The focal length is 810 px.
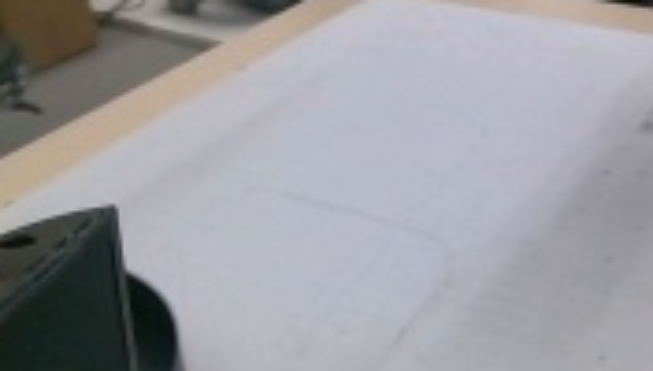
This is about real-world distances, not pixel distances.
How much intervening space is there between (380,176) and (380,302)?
0.112 m

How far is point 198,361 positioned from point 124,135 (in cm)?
26.1

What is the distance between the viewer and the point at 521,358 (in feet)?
1.057

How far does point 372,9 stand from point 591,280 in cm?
39.6

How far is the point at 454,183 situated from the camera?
0.443 metres

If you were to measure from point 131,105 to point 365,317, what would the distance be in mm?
321

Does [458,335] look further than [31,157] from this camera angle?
No

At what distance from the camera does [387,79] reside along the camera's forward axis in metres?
0.569

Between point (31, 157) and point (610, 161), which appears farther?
point (31, 157)

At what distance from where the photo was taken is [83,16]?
2461 mm

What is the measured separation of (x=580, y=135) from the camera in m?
0.478

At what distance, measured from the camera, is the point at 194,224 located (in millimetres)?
431

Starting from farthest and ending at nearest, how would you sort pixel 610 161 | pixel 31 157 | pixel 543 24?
pixel 543 24, pixel 31 157, pixel 610 161

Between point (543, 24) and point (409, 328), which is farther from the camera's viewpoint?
point (543, 24)

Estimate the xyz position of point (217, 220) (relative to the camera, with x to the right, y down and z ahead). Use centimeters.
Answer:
(-5.5, 1.9, 43.1)

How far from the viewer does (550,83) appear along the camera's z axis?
0.546 metres

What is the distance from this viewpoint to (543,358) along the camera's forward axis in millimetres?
321

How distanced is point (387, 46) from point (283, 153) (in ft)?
0.578

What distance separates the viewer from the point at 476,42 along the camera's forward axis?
0.616m

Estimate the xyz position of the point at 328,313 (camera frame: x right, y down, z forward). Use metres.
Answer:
(0.002, 0.057, 0.359)

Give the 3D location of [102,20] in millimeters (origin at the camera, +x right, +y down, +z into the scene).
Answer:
(-705, -527, 2697)

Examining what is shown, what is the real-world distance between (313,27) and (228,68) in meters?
0.076

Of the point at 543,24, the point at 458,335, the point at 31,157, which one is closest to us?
the point at 458,335
